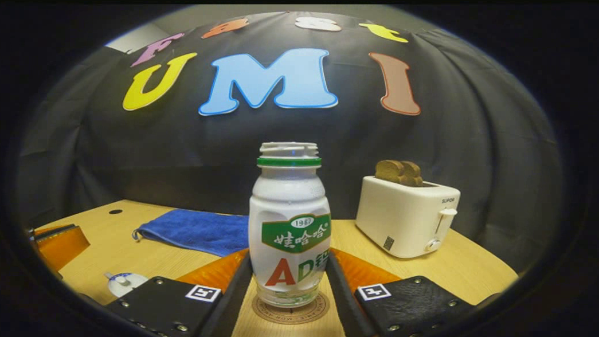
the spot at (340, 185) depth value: 438 mm.
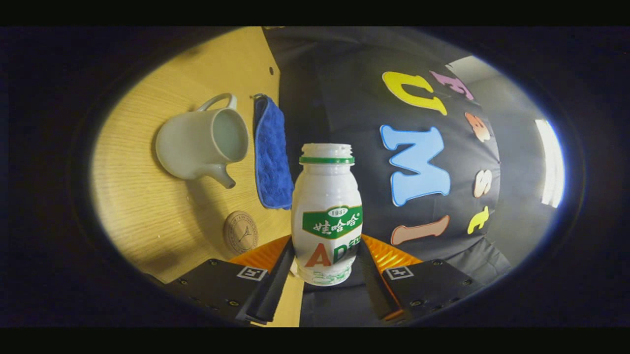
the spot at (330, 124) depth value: 470 mm.
